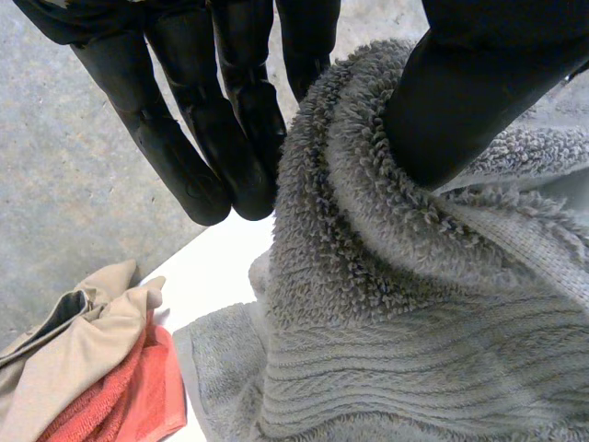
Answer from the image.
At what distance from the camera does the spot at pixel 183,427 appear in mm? 289
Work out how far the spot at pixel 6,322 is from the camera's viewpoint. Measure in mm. 556
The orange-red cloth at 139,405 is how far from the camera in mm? 332
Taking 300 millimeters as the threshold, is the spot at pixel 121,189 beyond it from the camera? yes
